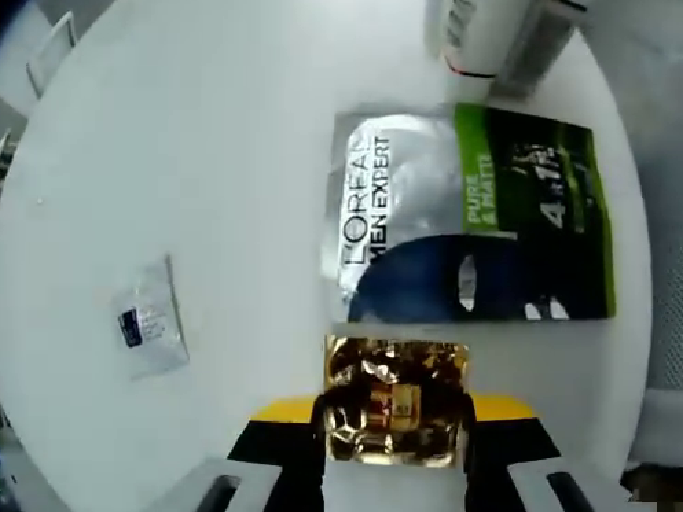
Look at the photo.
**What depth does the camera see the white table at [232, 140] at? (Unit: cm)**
It's 15.5 cm away.

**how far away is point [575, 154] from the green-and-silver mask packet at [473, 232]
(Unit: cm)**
Somewhere around 8.8 cm.

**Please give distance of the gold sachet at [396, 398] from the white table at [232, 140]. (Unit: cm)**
~16.3 cm

